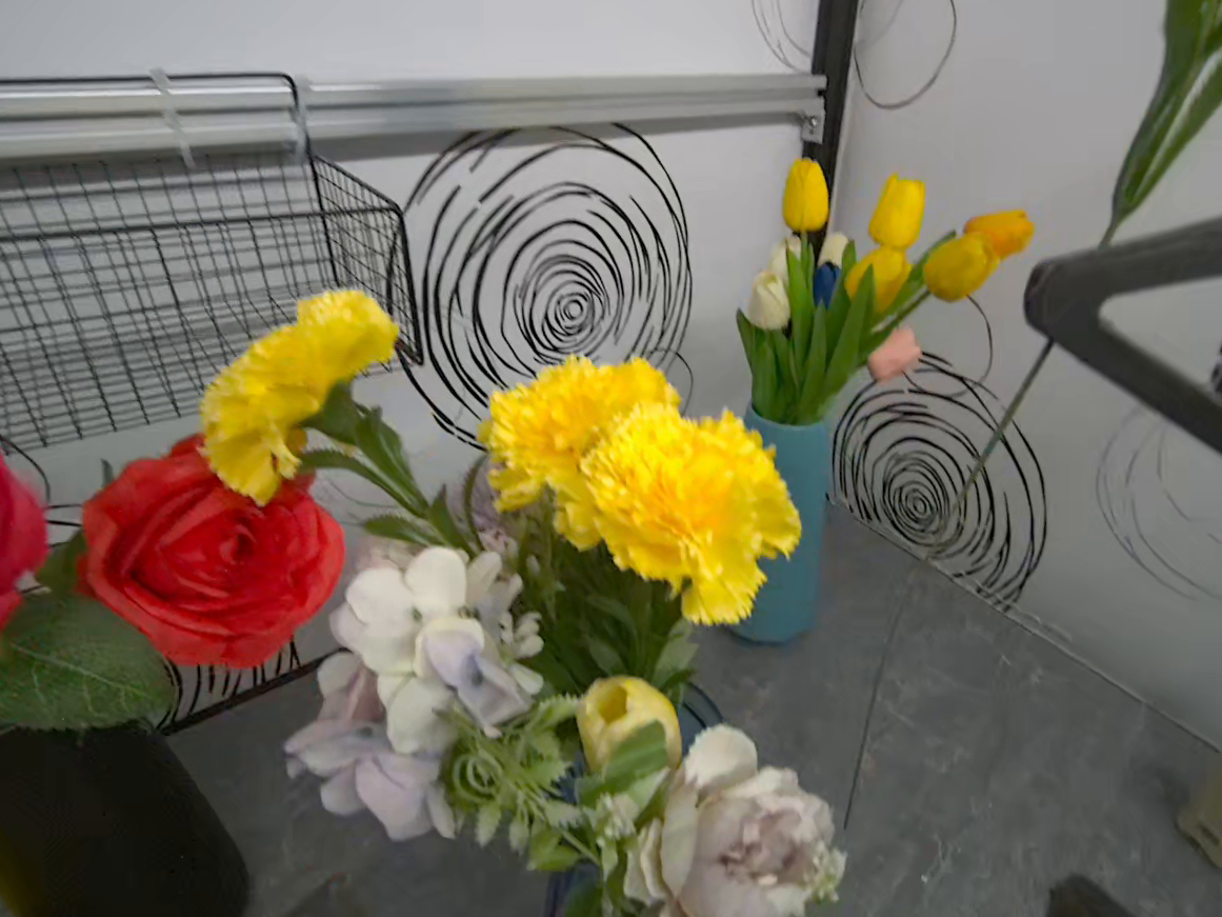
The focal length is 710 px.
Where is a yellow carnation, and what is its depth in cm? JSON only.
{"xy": [693, 511], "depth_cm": 20.2}
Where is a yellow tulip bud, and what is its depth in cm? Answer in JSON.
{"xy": [805, 199], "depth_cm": 50.2}
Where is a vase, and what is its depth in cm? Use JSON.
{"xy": [103, 849], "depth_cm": 36.7}
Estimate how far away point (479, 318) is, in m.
0.64
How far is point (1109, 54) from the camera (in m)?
0.57
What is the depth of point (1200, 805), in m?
0.53
